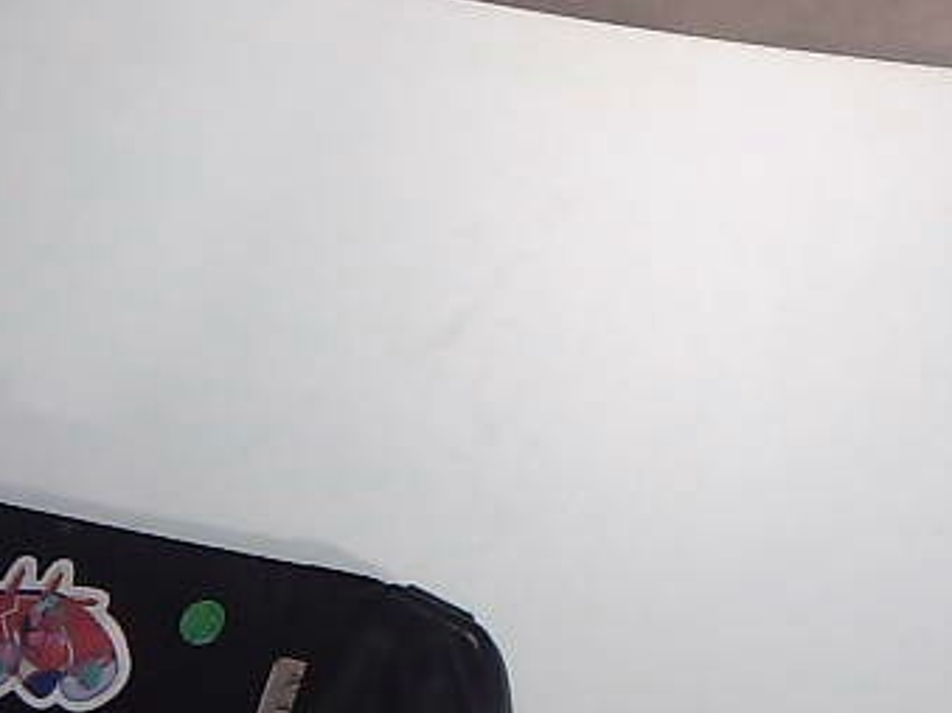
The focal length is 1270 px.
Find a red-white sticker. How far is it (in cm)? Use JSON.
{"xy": [40, 641], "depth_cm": 29.0}
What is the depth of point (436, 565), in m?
0.326
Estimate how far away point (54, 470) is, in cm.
35.0
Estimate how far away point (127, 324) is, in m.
0.376
